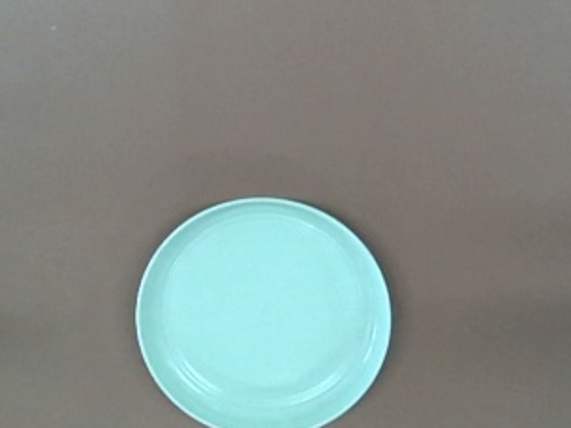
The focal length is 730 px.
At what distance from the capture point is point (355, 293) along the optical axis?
57.5cm

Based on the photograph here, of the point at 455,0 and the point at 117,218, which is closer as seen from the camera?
the point at 455,0

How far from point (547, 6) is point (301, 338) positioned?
318 mm

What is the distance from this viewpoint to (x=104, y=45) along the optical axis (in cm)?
55.2

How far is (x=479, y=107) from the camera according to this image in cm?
54.9

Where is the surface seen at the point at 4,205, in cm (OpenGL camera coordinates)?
(-22.3, 0.7, -58.2)

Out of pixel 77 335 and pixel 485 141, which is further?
pixel 77 335

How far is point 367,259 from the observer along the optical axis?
552mm

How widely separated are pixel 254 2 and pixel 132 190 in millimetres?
173

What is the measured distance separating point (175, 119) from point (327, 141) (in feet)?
0.388

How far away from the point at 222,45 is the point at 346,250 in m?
0.183

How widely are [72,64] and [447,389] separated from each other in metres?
0.396

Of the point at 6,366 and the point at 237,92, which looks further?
the point at 6,366

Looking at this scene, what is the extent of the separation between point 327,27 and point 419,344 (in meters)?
0.263

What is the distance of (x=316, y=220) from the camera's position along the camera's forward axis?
55.4cm

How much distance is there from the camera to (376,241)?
0.574 meters

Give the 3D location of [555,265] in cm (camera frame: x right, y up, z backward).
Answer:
(21.4, -4.1, -57.2)

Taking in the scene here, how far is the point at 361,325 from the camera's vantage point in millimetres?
579

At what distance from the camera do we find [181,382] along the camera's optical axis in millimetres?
594

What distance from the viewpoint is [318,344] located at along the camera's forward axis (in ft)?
1.932

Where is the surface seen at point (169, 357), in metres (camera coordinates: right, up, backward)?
(-0.093, -0.116, -0.591)
